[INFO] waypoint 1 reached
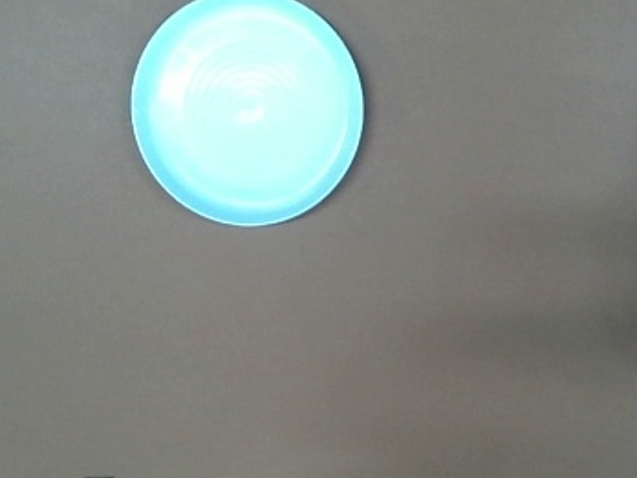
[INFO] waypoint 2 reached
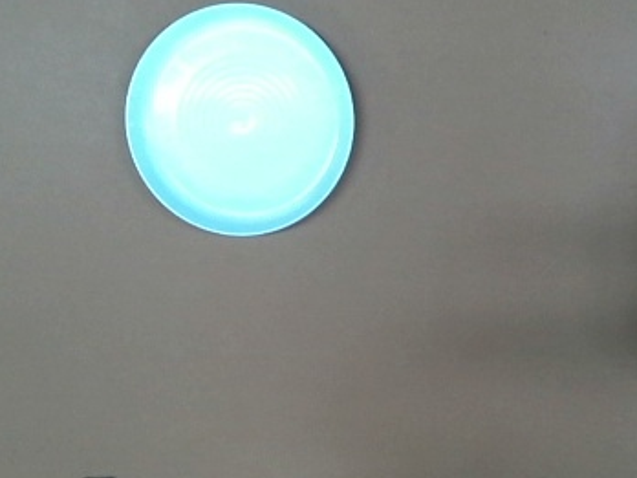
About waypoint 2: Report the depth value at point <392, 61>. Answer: 58.1 centimetres
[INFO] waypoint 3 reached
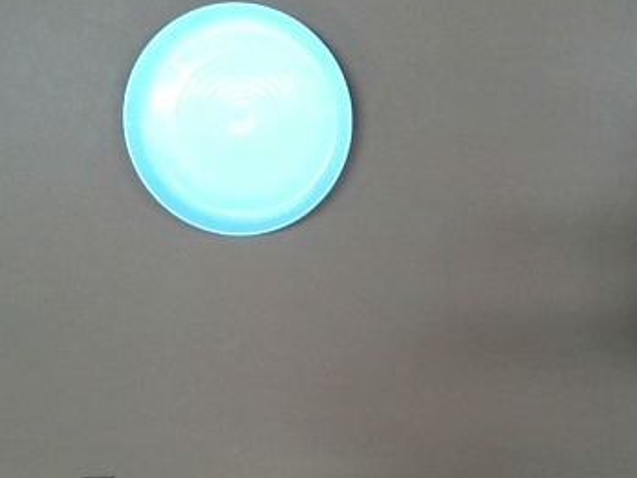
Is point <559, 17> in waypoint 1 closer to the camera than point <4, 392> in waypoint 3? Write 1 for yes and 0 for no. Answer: 1
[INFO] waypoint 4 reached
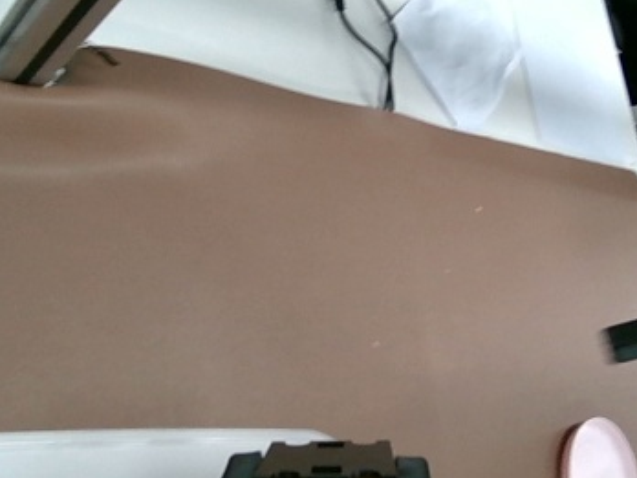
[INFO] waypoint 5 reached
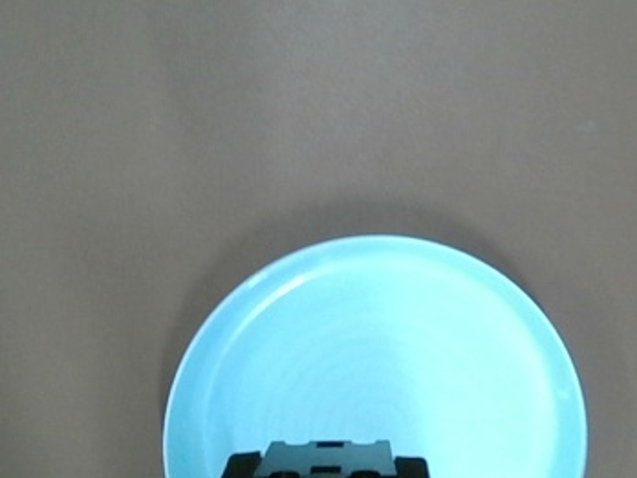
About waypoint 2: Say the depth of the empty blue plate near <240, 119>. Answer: 59.2 centimetres
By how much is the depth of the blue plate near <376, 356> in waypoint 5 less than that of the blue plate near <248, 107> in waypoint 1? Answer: 26.6 centimetres
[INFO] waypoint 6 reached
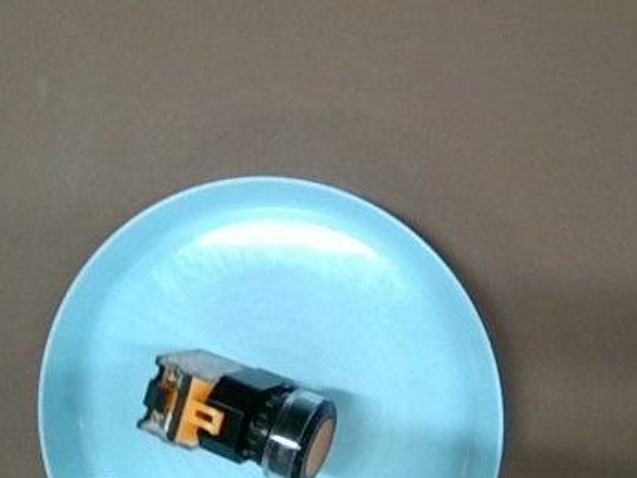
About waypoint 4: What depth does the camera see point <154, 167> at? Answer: 64.7 centimetres
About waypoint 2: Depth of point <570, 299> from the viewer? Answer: 59.2 centimetres
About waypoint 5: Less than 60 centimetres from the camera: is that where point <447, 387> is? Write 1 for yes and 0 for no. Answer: 1
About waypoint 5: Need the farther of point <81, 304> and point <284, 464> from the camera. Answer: point <81, 304>
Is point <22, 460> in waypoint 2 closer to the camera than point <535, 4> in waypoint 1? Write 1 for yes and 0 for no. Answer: 0
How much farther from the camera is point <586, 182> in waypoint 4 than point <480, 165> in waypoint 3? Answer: 57.4 centimetres
